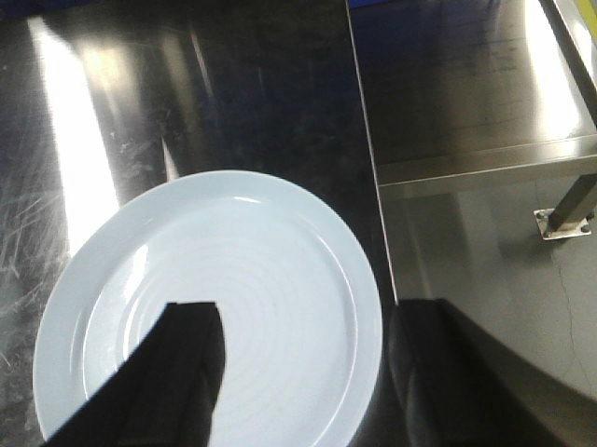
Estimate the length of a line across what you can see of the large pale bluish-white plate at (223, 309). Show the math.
True size ≈ 18.2 cm
Edges: (46, 309), (380, 309)
Size in pixels = 380 - 46 = 334 px
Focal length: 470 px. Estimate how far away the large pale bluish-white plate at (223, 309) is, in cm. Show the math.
Distance = focal length * true size / size in pixels = 470 * 18.2 / 334 = 25.6 cm
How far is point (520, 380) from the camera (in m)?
0.07
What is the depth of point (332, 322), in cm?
24.8
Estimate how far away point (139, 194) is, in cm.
31.8
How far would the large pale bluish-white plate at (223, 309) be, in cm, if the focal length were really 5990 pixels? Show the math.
Distance = focal length * true size / size in pixels = 5990 * 18.2 / 334 = 326.4 cm
